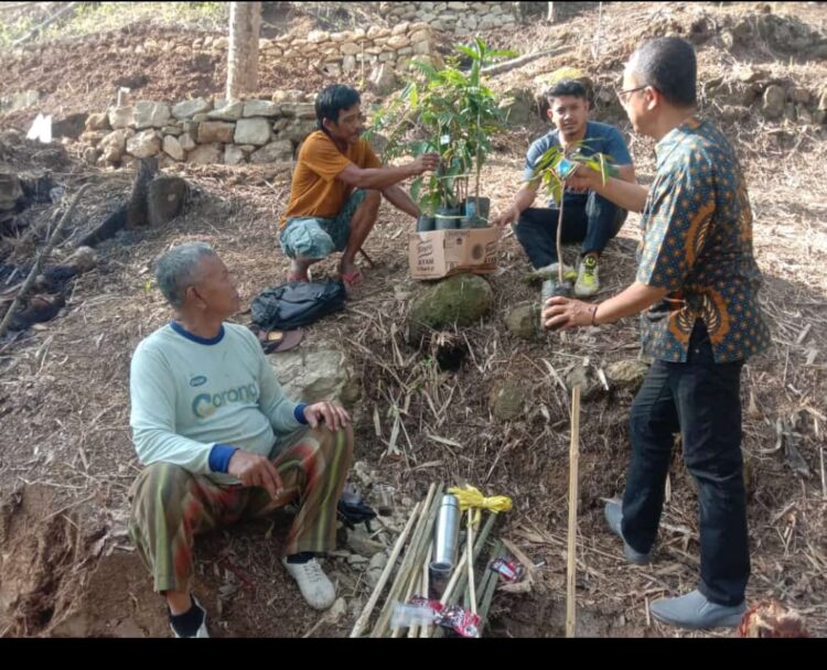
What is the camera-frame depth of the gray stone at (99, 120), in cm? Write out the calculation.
Edge pixels: (85, 121), (109, 121)
True size parallel to the image plane: about 28.8 cm
Size in the image = 109 - 85 = 24 px
Focal length: about 710 px
Distance = focal length * true size / size in the image = 710 * 28.8 / 24 = 852.0 cm
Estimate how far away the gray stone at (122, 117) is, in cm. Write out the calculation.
Edge pixels: (107, 117), (132, 117)
True size parallel to the image plane: about 28.5 cm
Size in the image = 132 - 107 = 25 px
Distance = focal length * true size / size in the image = 710 * 28.5 / 25 = 809.4 cm
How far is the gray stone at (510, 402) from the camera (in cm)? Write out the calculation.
Edge pixels: (507, 379), (507, 421)
True size parallel to the image plane: about 23.6 cm
Size in the image = 421 - 379 = 42 px
Distance = focal length * true size / size in the image = 710 * 23.6 / 42 = 399.0 cm
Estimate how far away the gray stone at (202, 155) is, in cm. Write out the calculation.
Edge pixels: (187, 155), (222, 153)
True size parallel to the image plane: about 38.2 cm
Size in the image = sqrt((222 - 187)^2 + (155 - 153)^2) = 35 px
Distance = focal length * true size / size in the image = 710 * 38.2 / 35 = 774.9 cm
